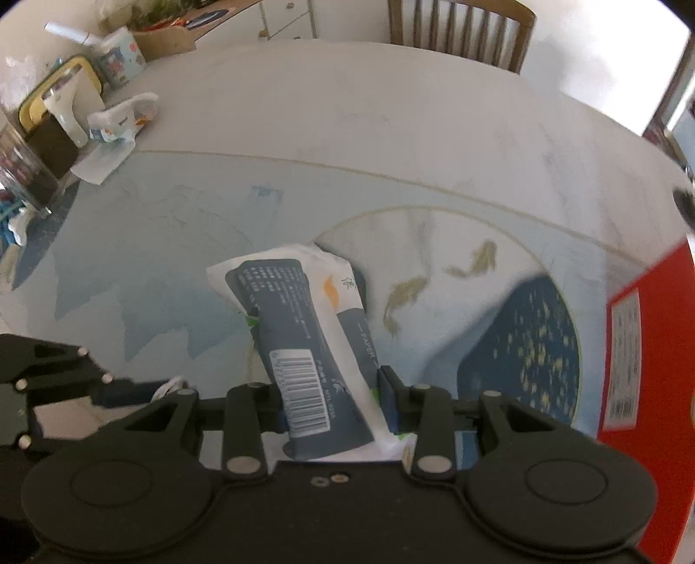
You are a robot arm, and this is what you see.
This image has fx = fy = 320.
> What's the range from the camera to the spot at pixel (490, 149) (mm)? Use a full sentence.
Looking through the camera, the spot at pixel (490, 149) is about 283 mm away.
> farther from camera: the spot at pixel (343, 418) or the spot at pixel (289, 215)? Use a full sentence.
As for the spot at pixel (343, 418) and the spot at pixel (289, 215), the farther away is the spot at pixel (289, 215).
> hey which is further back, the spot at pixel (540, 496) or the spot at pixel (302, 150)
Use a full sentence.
Of the spot at pixel (540, 496) and the spot at pixel (302, 150), the more remote from the camera is the spot at pixel (302, 150).
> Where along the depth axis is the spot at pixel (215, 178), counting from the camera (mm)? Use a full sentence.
The spot at pixel (215, 178) lies at roughly 295 mm from the camera.
